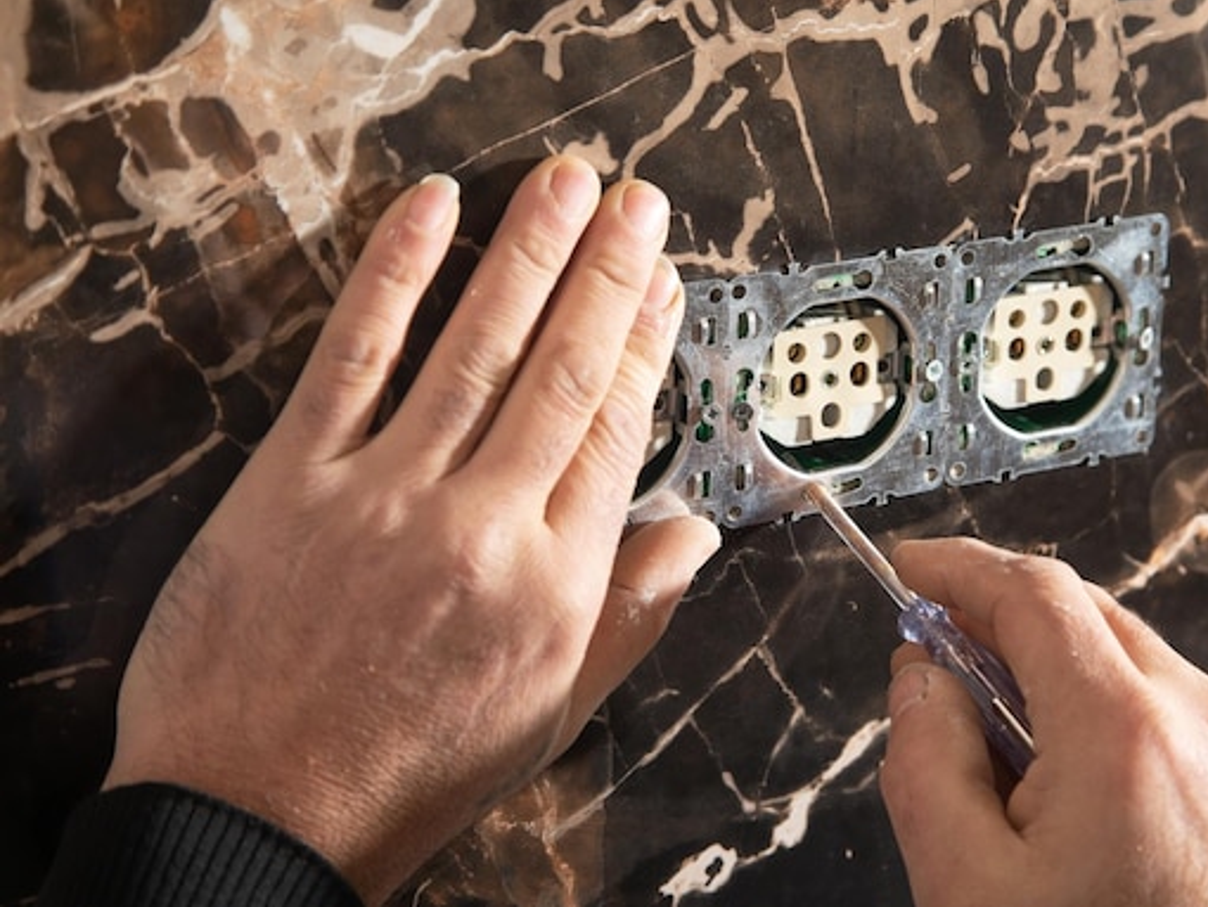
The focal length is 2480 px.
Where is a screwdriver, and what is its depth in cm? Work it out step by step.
Position in the image: (943, 642)
Opposite edges: (811, 481), (1033, 756)
Span in the image = √((1033 - 811)² + (756 - 481)²) = 353 px
Real span ≈ 10.3 cm
Depth = focal length × real span / span in the image = 2480 × 10.3 / 353 = 72.4 cm
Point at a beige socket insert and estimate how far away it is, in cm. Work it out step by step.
Position in the image: (830, 377)
Opposite edges: (763, 429), (896, 325)
Span in the image = √((896 - 763)² + (429 - 325)²) = 169 px
Real span ≈ 5.4 cm
Depth = focal length × real span / span in the image = 2480 × 5.4 / 169 = 79.2 cm
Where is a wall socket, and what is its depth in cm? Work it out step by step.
Position in the image: (910, 372)
Opposite edges: (654, 429), (1161, 311)
Span in the image = √((1161 - 654)² + (429 - 311)²) = 521 px
Real span ≈ 17.0 cm
Depth = focal length × real span / span in the image = 2480 × 17.0 / 521 = 80.9 cm
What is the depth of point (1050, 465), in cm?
84.3
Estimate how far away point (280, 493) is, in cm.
69.6
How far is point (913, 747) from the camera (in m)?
0.706
